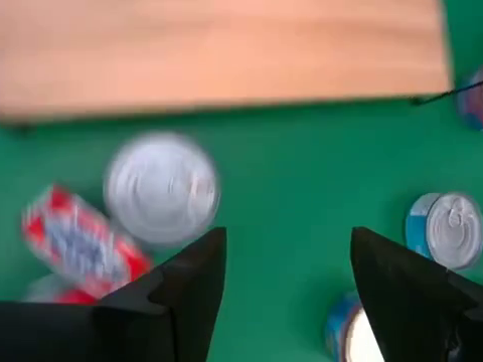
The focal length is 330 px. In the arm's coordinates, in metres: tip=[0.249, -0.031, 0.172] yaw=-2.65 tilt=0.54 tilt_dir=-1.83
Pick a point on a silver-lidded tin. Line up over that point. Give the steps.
Silver-lidded tin: pixel (161, 189)
Spot straight below the gripper: (188, 214)
Gap right in the picture ≈ -0.021 m
Gap up in the picture ≈ 0.020 m
Picture right, in the arm's axes = (cos(yaw), sin(yaw)) = (cos(-2.65), sin(-2.65)) = (-0.882, -0.472)
Picture up, in the arm's axes = (-sin(yaw), cos(yaw)) = (0.472, -0.882)
Move = gap right × picture right + gap up × picture up = -0.021 × (-0.882, -0.472) + 0.020 × (0.472, -0.882) = (0.028, -0.008) m
Goal = tip + move = (0.249, -0.031) + (0.028, -0.008) = (0.277, -0.039) m
Length of the move = √(0.028² + (-0.008)²) = 0.029 m
Lined up before moving (within 0.02 m)? 0.029 ≥ 0.02, so no
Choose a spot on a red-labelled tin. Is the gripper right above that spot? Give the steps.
Red-labelled tin: pixel (81, 241)
Spot straight below the gripper: (188, 214)
Gap right in the picture ≈ -0.072 m
Gap up in the picture ≈ -0.012 m
Picture right, in the arm's axes = (cos(yaw), sin(yaw)) = (cos(-2.65), sin(-2.65)) = (-0.882, -0.472)
Picture up, in the arm's axes = (-sin(yaw), cos(yaw)) = (0.472, -0.882)
Move = gap right × picture right + gap up × picture up = -0.072 × (-0.882, -0.472) + (-0.012) × (0.472, -0.882) = (0.058, 0.045) m
Goal = tip + move = (0.249, -0.031) + (0.058, 0.045) = (0.307, 0.014) m
Length of the move = √(0.058² + 0.045²) = 0.073 m
Lined up (within 0.02 m)? 0.073 ≥ 0.02, so no
